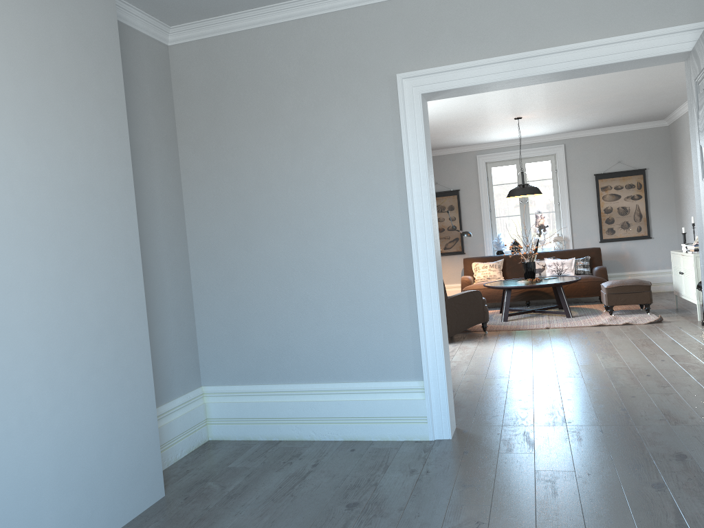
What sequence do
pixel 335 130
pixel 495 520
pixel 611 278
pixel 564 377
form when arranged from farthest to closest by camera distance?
pixel 611 278 → pixel 564 377 → pixel 335 130 → pixel 495 520

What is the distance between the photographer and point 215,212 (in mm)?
4036

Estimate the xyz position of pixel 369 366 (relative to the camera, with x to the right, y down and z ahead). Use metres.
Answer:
(0.11, 0.66, 3.79)

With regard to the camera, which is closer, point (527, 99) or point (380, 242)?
point (380, 242)

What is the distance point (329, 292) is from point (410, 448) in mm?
1055

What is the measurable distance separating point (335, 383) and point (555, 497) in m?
1.53

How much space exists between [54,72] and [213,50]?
1478mm

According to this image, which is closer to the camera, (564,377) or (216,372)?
(216,372)

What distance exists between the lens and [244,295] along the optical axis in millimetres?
4009

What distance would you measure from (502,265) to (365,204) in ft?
21.5

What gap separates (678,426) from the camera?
351 cm

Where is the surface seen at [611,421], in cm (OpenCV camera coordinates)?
(158, 98, 371)

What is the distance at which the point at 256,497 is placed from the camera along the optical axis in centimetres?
305

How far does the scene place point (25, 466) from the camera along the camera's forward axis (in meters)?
2.35

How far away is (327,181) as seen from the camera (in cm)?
381

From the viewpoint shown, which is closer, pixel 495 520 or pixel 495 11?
pixel 495 520

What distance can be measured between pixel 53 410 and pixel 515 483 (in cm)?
211

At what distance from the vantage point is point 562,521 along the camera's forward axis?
8.24 ft

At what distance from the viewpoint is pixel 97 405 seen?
2760 millimetres

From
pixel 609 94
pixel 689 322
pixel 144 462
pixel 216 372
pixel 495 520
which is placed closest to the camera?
pixel 495 520

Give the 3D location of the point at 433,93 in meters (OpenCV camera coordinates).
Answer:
(0.48, -0.99, 3.62)

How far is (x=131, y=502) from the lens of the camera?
115 inches

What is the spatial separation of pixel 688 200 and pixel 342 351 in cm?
728
